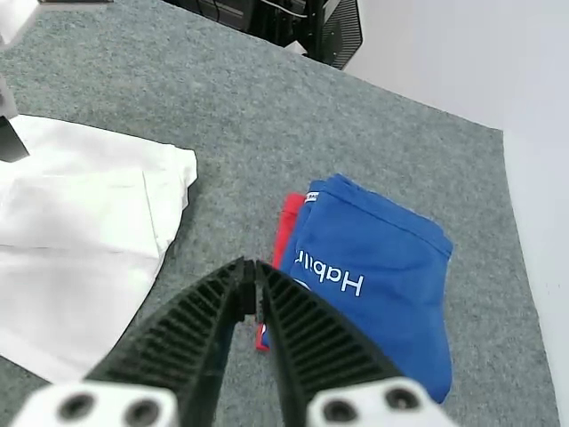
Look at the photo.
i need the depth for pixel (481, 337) approximately 0.48 metres
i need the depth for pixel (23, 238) approximately 0.33 metres
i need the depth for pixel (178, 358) approximately 0.09 metres
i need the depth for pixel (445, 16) approximately 0.91 metres
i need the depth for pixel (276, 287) approximately 0.12 metres
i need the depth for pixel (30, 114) approximately 0.38 metres
